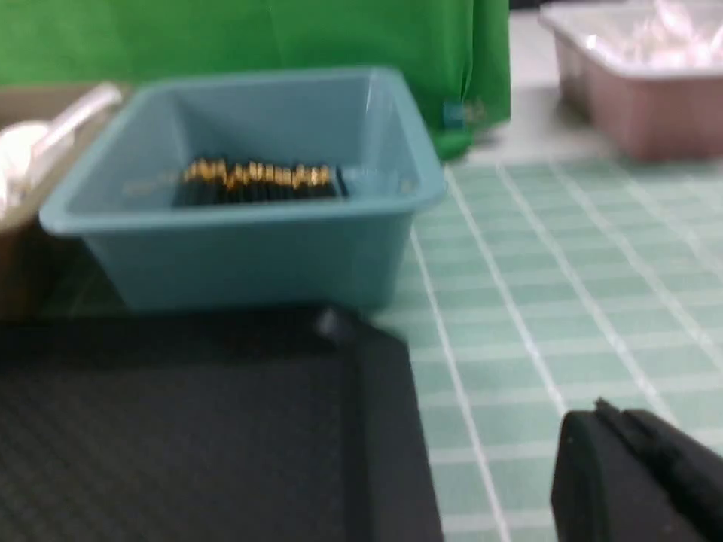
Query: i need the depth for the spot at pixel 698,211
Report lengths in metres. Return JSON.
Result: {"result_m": 0.545}
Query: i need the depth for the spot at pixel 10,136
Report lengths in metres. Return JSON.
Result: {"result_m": 0.544}
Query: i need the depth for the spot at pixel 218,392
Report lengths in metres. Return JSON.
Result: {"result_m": 0.374}
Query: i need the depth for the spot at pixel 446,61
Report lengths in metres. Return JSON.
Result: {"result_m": 0.648}
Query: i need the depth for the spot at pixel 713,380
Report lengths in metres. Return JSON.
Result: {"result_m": 0.373}
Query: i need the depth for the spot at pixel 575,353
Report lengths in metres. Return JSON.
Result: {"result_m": 0.399}
